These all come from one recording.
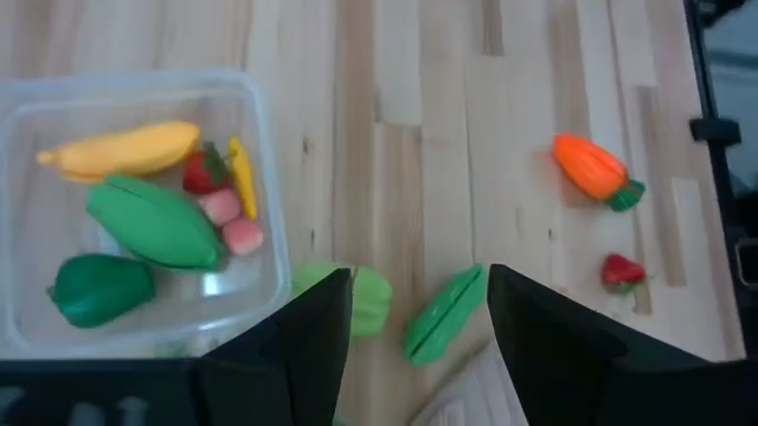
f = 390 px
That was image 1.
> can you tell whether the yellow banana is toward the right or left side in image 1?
left
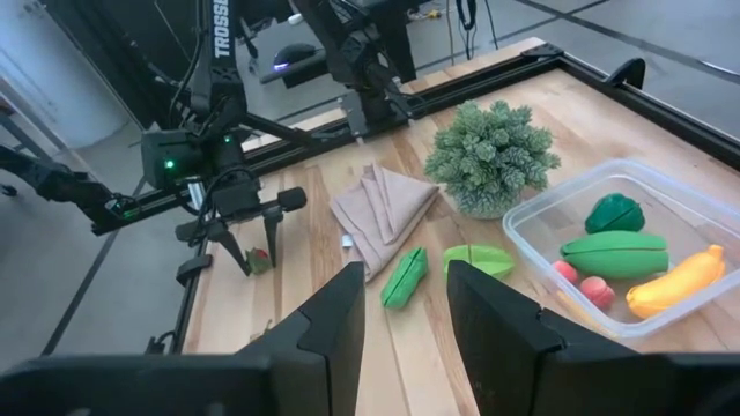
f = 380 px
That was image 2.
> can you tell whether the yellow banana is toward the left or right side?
right
